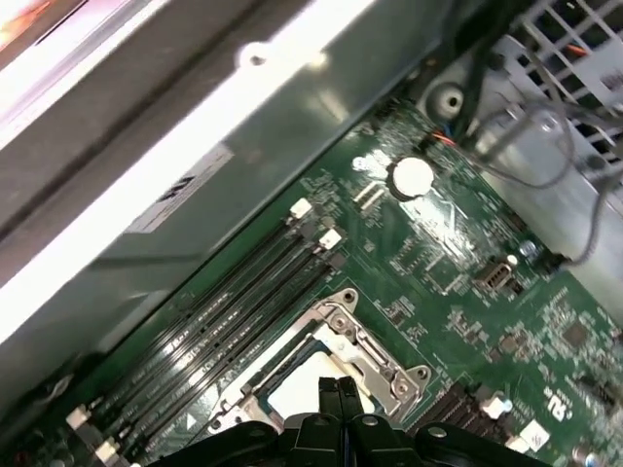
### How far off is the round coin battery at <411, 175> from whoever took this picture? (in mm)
199

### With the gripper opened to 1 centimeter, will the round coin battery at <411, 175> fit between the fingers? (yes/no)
no

